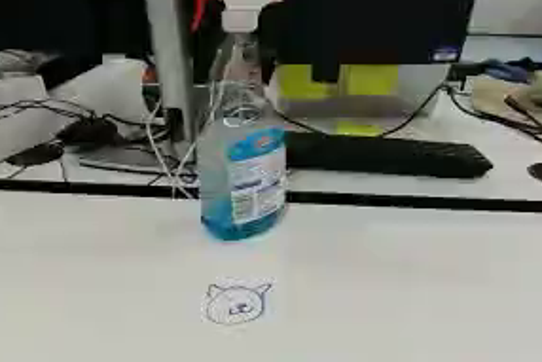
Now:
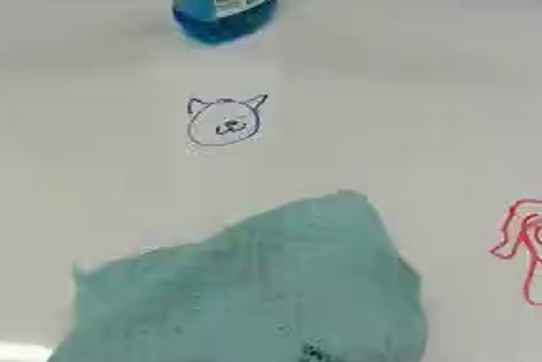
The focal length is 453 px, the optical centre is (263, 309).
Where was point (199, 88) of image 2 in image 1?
[218, 276]
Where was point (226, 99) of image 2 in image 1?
[239, 286]
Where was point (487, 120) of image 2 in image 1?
[448, 312]
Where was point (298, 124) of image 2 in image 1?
[295, 309]
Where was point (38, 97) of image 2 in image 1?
[88, 278]
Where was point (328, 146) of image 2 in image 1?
[319, 329]
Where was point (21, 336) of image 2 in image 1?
out of view
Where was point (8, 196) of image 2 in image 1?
[56, 360]
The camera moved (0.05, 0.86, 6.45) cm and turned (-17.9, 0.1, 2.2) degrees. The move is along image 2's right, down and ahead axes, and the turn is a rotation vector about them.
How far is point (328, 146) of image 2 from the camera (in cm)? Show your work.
In image 1: (319, 329)
Lens distortion: small
Corrected for the turn = (319, 329) rotated by (17.9, -0.1, -2.2) degrees = (318, 182)
Disparity in y = 182 - 146 = 36 px
Pixels from centre = 182 - 309 = -127 px
Depth = (focal length · move down - pixels from centre · move ahead) / disparity = (453 · 0.86 - (-127) · 6.45) / 36 = (389.58 - (-819.15)) / 36 = 1208.73 / 36 = 33.6 cm
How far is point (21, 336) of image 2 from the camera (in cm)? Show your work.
In image 1: out of view, so can't triangulate
Depth by eye ≈ 24.7 cm
